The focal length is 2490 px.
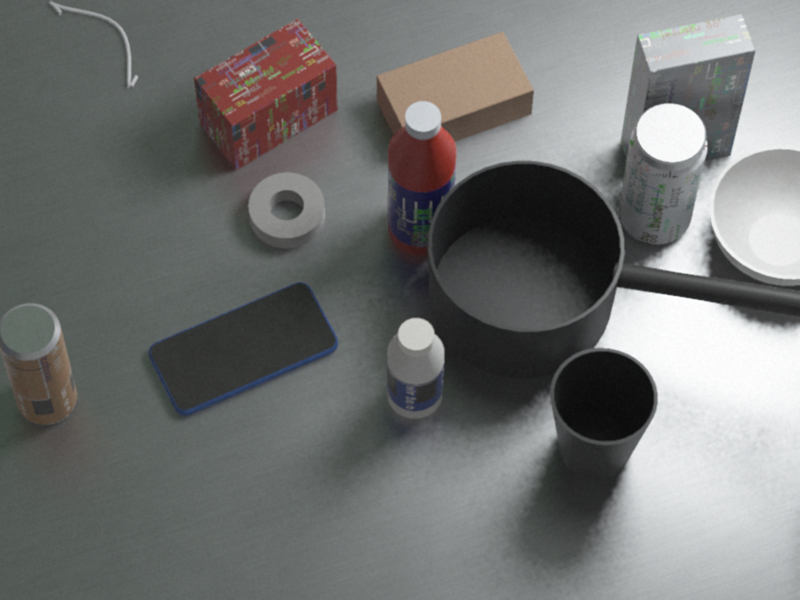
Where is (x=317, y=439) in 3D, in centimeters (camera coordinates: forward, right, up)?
(217.4, -7.2, -12.2)

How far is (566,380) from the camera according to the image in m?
2.117

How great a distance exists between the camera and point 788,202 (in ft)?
7.481

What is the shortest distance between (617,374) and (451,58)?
367 millimetres

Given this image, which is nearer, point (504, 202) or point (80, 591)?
point (80, 591)

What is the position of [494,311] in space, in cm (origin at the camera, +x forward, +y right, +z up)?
(223.0, 8.4, -1.0)

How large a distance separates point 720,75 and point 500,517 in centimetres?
43.1

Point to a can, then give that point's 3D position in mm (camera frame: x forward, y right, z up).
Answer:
(37, 363), at (2072, -301, -53)

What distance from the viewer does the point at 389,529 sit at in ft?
7.004

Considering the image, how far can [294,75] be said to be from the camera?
7.408 ft

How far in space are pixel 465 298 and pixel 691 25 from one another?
0.314 metres

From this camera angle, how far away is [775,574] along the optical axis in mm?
2117

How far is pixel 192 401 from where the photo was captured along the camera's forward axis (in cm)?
218.1

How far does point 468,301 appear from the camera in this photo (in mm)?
2234

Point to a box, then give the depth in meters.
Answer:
[266, 93], 2.249 meters

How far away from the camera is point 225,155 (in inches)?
90.75

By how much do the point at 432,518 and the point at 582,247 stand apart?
29.8 cm
